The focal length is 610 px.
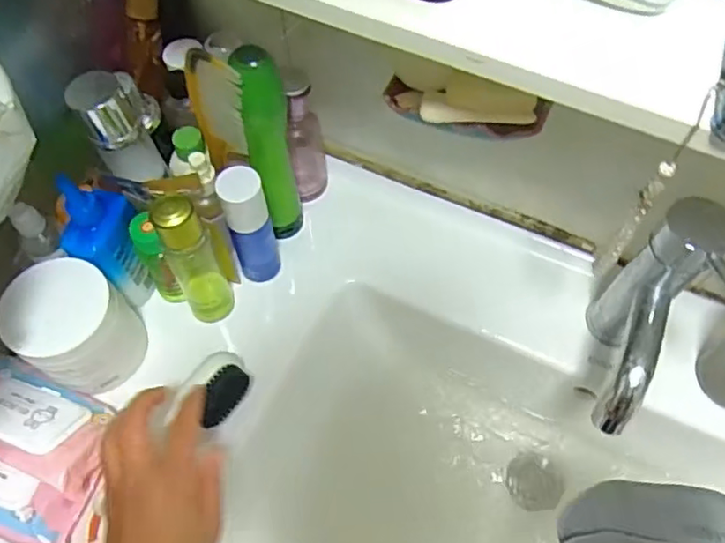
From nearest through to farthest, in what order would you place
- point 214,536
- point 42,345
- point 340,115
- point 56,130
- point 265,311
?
point 214,536, point 42,345, point 56,130, point 340,115, point 265,311

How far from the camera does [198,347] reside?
63.7 cm

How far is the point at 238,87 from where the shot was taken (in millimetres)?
459

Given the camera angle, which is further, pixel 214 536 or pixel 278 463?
pixel 278 463

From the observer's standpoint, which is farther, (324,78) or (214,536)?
(324,78)

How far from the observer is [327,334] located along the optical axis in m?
0.63

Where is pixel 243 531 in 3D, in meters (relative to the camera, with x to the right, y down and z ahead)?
(-0.105, 0.229, 0.537)

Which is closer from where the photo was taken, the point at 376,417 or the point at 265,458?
the point at 265,458

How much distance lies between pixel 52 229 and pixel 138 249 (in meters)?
0.08

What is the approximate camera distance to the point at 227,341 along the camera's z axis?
25.70 inches

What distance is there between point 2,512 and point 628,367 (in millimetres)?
503

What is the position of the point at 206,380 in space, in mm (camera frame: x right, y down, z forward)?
(-132, 92, 515)

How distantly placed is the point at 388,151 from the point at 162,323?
29.1cm

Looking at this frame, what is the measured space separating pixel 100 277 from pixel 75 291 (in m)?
0.02

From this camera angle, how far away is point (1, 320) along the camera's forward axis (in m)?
0.49

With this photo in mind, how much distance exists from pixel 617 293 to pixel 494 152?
174 mm

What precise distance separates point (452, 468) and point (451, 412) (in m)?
0.06

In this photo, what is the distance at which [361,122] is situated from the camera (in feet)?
2.03

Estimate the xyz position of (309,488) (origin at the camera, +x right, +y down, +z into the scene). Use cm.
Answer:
(-5.2, 21.0, 58.8)

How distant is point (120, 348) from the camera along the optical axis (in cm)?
53.3

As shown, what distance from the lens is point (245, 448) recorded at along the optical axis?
1.857 ft

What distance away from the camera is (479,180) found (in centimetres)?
62.0

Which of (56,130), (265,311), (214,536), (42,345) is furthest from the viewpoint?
(265,311)
